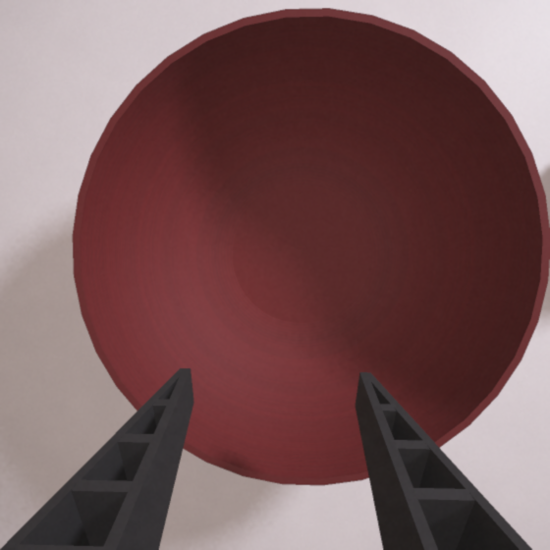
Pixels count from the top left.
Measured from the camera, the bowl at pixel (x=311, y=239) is 7.9 inches away.
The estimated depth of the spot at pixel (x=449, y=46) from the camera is 7.7 inches.
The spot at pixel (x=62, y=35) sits 8.0 inches from the camera.
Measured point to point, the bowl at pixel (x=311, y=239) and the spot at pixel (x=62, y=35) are 7.0 inches apart.
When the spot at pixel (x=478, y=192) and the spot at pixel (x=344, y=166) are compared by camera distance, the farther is the spot at pixel (x=344, y=166).
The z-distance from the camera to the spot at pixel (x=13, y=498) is 8.8 inches.
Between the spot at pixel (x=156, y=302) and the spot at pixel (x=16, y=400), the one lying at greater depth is the spot at pixel (x=16, y=400).
